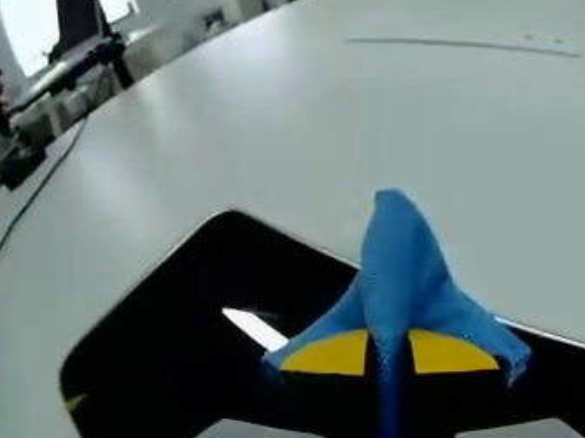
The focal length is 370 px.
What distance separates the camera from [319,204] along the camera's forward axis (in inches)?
8.35

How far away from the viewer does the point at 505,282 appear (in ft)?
0.436

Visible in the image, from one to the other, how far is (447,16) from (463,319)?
45.9 cm

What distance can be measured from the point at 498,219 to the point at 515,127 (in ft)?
0.285

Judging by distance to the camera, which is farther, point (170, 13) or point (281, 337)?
point (170, 13)

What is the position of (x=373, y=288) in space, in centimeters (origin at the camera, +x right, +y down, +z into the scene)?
(2.6, 2.3, 11.9)

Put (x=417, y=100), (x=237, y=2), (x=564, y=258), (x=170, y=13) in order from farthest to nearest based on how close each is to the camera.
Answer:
(x=170, y=13)
(x=237, y=2)
(x=417, y=100)
(x=564, y=258)

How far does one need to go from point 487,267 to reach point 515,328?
0.115 feet

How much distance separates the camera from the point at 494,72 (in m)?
0.261

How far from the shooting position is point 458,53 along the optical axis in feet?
1.020

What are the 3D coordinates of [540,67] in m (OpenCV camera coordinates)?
(0.209, -0.128, 0.245)

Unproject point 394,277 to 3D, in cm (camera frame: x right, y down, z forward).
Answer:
(3.3, 2.0, 11.9)

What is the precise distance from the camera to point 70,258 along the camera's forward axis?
0.266 meters

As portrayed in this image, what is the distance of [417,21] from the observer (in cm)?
42.7

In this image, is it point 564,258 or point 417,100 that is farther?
point 417,100

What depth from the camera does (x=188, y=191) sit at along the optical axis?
0.901 ft

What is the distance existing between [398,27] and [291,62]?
6.03 inches

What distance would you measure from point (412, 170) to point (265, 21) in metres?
0.690

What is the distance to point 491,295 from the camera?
132mm

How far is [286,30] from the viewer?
0.599 meters

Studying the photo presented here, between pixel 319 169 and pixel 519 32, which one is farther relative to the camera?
pixel 519 32

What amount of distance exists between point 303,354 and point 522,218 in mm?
124

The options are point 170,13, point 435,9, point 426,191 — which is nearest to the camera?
point 426,191
